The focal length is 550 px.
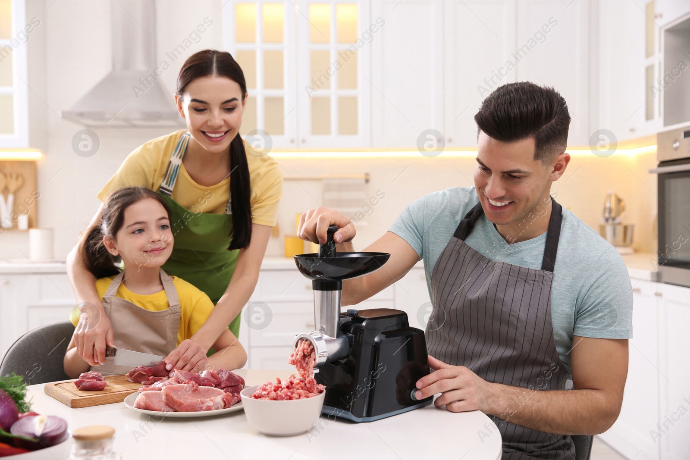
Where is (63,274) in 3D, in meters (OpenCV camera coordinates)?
(-1.68, 0.27, 3.31)

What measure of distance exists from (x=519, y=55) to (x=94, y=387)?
10.9ft

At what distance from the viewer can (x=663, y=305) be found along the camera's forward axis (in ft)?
8.60

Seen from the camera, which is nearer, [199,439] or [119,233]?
[199,439]

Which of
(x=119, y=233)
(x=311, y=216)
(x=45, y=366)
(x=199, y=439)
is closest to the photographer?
(x=199, y=439)

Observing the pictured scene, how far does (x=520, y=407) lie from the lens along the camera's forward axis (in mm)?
1173

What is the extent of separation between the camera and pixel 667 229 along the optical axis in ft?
8.82

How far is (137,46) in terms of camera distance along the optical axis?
3787 millimetres

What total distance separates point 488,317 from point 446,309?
0.45 feet

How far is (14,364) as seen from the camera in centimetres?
149

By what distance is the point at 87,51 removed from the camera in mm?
3904

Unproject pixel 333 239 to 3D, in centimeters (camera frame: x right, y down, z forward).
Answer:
(-2, 2, 111)

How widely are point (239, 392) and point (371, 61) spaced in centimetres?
292

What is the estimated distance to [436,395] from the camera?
49.3 inches

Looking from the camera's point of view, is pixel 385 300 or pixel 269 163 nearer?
pixel 269 163

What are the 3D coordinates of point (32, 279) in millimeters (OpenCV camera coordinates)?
(-1858, 294, 3289)

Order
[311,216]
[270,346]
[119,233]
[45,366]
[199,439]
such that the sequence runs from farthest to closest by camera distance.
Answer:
[270,346] > [119,233] > [45,366] > [311,216] > [199,439]

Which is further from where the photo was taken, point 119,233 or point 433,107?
point 433,107

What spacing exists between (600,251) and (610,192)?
280cm

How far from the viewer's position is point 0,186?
12.5 ft

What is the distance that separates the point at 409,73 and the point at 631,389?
2.28 meters

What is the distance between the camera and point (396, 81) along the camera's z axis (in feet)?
12.0

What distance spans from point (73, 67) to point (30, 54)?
0.97ft
